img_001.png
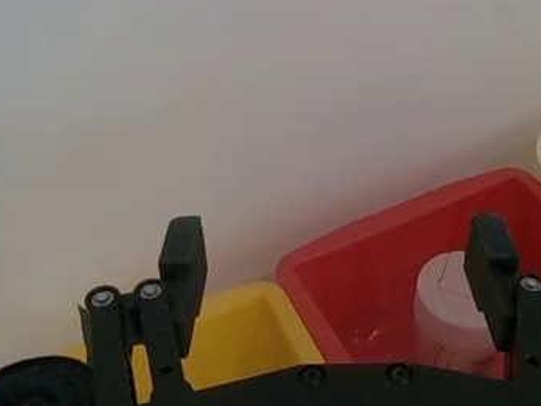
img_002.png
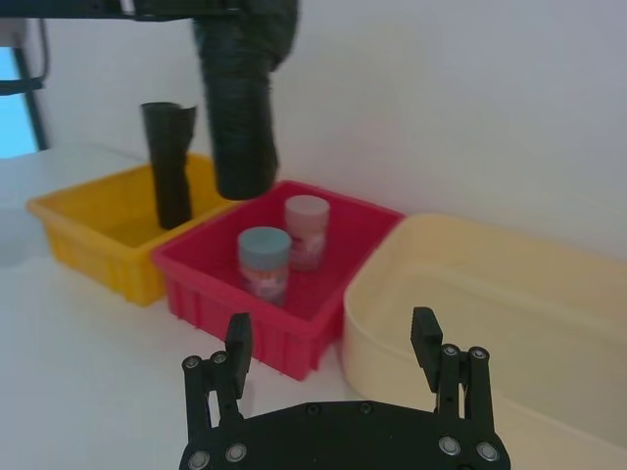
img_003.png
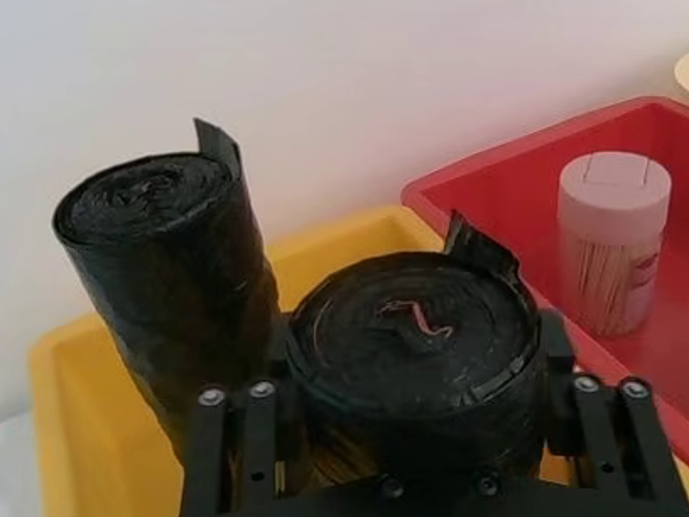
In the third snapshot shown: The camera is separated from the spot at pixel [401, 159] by 38.8 centimetres.
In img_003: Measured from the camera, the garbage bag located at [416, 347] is 14.0 centimetres away.
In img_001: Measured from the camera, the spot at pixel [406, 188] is 41.9 centimetres away.
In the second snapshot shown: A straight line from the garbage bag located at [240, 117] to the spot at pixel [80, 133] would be 66.1 centimetres long.
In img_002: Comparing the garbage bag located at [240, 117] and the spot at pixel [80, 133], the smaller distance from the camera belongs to the garbage bag located at [240, 117].
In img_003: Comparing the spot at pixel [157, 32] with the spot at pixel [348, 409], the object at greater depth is the spot at pixel [157, 32].
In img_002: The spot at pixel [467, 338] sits 39.0 centimetres from the camera.
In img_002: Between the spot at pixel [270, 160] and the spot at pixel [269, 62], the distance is 6.4 centimetres.
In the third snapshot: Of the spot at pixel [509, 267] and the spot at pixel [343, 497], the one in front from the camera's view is the spot at pixel [343, 497].
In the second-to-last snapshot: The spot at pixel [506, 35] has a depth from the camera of 38.6 centimetres.
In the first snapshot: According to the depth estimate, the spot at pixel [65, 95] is 28.2 centimetres from the camera.
